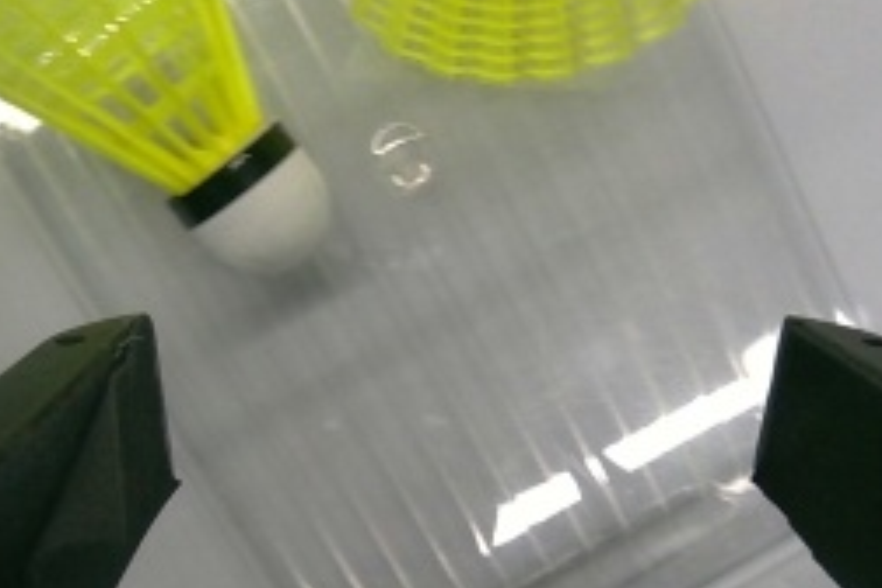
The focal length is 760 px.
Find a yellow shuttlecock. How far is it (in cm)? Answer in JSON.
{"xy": [495, 33], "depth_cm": 15.6}
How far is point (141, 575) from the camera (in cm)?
17.3
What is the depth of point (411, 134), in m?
0.165
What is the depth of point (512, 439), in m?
0.178
